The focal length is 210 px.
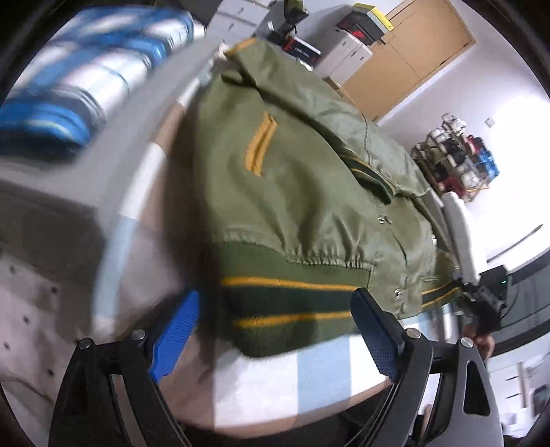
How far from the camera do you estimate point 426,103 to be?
1.388 meters

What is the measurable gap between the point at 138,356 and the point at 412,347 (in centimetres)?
9.9

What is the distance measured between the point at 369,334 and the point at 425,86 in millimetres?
2530

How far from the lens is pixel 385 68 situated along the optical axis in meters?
1.351

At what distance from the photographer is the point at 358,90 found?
64.28 inches

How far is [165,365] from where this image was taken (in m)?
0.063

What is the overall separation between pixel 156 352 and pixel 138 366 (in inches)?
0.41

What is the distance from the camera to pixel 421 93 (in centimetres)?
143.9

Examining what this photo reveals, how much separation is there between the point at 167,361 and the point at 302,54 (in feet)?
4.611

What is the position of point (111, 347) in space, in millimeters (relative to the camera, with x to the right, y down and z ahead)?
(-65, 46, 57)

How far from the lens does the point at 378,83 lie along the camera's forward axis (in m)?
1.516

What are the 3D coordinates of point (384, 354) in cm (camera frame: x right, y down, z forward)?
(4.6, 5.0, 7.0)

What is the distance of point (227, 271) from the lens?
0.107 meters

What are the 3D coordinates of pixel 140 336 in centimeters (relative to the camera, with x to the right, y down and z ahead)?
(-5.3, 4.1, 6.5)

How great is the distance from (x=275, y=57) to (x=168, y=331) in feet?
1.035

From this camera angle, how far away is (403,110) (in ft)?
5.472

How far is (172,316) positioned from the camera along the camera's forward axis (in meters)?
0.082

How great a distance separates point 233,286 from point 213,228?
3.2 centimetres
